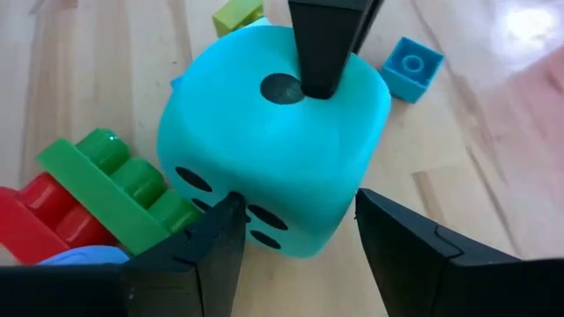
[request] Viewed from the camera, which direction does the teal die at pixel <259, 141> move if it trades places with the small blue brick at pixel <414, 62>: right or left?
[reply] Right.
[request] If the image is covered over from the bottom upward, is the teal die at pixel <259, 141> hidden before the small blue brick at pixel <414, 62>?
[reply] Yes.
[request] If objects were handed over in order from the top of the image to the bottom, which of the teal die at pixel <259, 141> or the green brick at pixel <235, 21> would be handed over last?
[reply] The teal die.
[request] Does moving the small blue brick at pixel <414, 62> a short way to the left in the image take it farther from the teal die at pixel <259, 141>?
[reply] No.
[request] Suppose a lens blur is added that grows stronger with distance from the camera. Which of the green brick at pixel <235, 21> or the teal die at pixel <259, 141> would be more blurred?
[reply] The green brick.
